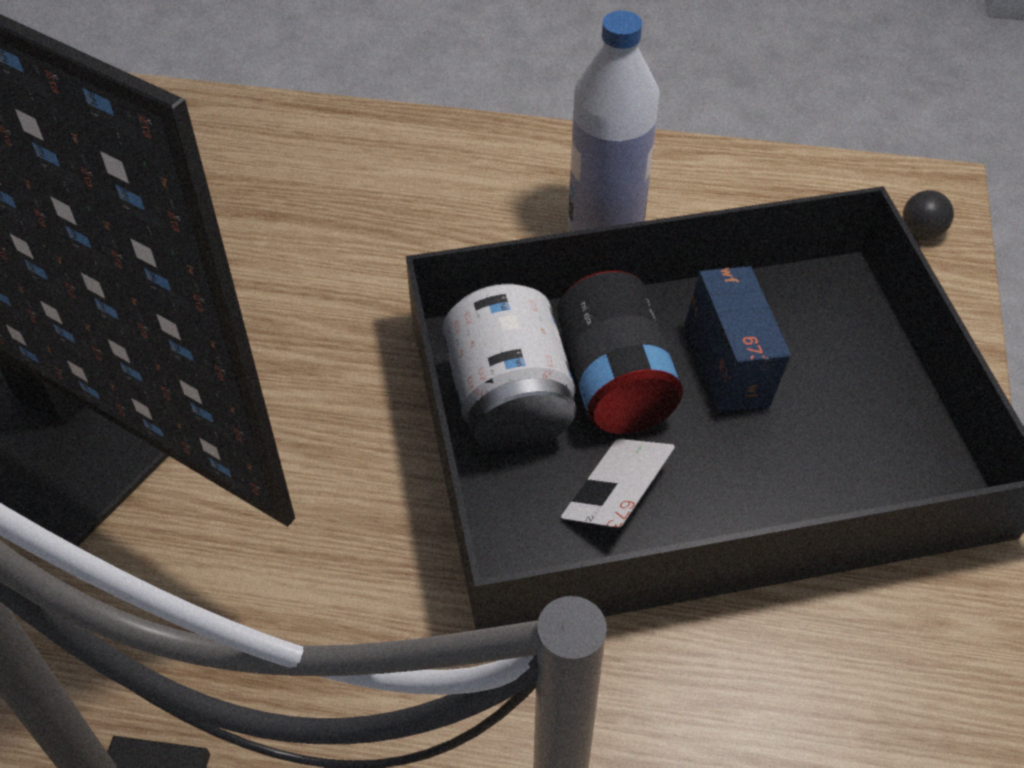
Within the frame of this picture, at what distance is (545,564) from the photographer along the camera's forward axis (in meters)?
0.863

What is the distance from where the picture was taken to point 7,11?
2.480m

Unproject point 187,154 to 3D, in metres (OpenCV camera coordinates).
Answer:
(-0.144, -0.102, 0.538)

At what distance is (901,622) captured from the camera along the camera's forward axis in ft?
2.749

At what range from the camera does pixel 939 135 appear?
2.234 metres

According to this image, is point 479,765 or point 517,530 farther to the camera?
point 517,530

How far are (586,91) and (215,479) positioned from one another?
415 millimetres

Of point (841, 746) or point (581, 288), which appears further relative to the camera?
point (581, 288)

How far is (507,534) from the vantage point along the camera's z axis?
0.879 metres

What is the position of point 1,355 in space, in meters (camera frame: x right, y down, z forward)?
(-0.366, -0.020, 0.870)

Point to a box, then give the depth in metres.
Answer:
(736,339), 0.909 metres

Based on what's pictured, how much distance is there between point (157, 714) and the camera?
2.615ft

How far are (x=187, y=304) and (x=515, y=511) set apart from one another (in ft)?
1.101

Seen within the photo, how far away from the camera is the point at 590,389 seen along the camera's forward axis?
0.895 m

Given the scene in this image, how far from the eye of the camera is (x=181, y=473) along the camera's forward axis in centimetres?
91.6

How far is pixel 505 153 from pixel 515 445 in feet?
1.148

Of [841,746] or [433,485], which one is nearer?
[841,746]

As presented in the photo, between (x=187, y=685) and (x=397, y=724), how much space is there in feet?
1.025

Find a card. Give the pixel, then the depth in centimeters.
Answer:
(618,482), 88.8 centimeters
